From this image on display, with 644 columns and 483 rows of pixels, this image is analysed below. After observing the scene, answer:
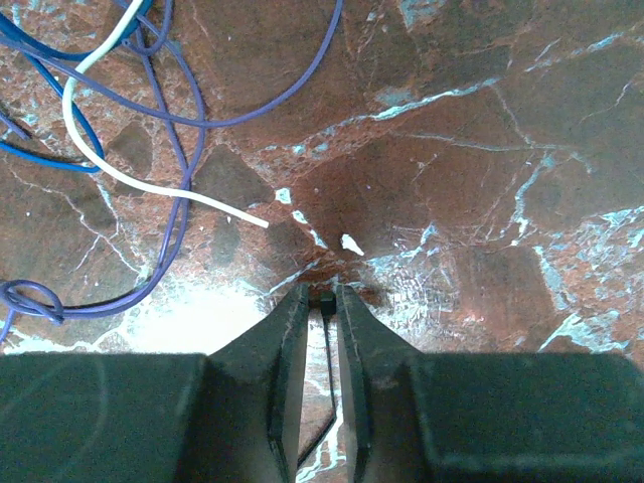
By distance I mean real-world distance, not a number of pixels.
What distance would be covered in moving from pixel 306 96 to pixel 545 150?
8.4 centimetres

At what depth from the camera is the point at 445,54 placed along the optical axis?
0.413ft

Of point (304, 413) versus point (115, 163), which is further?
point (304, 413)

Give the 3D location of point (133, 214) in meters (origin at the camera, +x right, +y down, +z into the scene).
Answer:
(-0.069, -0.011, 0.141)

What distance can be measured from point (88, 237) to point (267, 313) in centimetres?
7.1

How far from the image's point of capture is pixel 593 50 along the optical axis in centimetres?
12.6

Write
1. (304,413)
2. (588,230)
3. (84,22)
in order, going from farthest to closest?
1. (304,413)
2. (588,230)
3. (84,22)

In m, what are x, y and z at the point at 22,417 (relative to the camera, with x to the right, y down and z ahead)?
(-0.027, 0.015, 0.035)

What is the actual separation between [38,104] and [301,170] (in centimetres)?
8.9

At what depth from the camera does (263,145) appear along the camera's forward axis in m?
0.13

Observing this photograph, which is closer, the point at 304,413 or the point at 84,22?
the point at 84,22

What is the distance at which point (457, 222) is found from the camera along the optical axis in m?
0.14

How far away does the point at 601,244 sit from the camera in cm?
14.6

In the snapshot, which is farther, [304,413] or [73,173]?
[304,413]

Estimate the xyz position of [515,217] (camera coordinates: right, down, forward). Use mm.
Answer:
(69, -10, 143)

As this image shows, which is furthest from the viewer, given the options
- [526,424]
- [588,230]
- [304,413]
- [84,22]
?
[304,413]

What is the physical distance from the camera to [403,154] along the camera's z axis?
13.5 centimetres

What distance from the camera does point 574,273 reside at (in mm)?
150

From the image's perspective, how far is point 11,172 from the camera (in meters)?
0.14

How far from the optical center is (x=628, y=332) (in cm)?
15.8

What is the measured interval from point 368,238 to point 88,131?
0.10 metres

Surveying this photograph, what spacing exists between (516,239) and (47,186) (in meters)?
0.17
